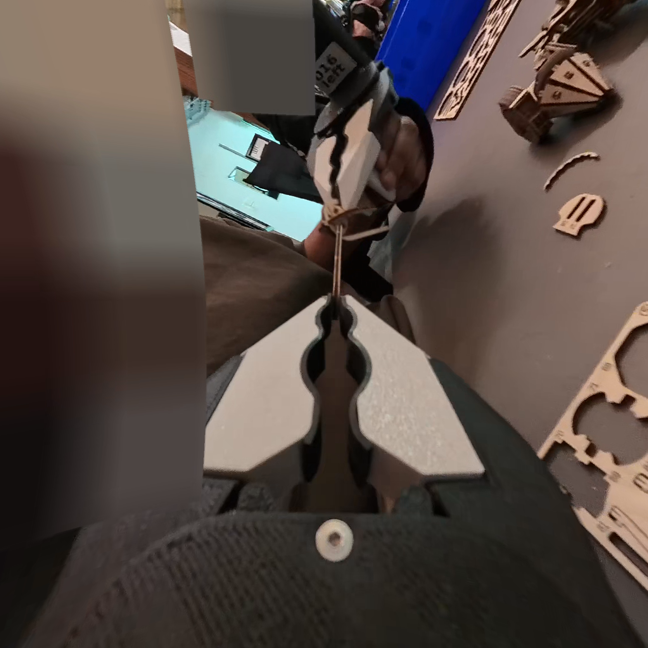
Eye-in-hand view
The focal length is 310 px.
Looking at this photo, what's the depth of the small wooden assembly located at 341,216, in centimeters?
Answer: 20cm
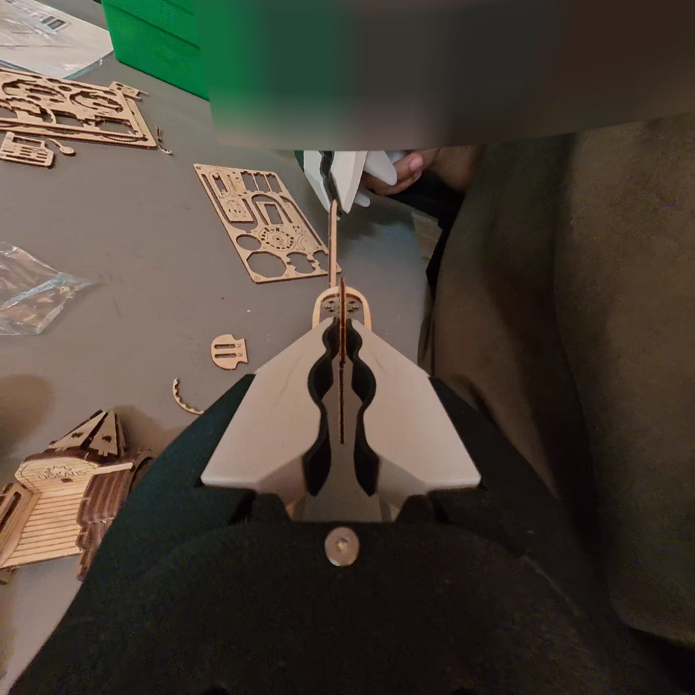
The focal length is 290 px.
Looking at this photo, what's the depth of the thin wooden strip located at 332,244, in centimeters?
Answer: 17cm
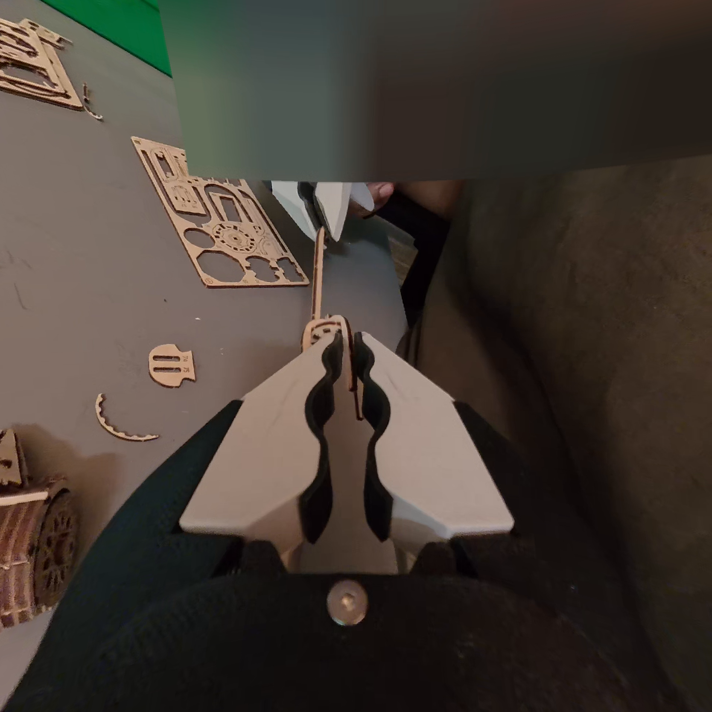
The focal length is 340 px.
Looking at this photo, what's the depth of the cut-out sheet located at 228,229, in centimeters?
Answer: 28cm
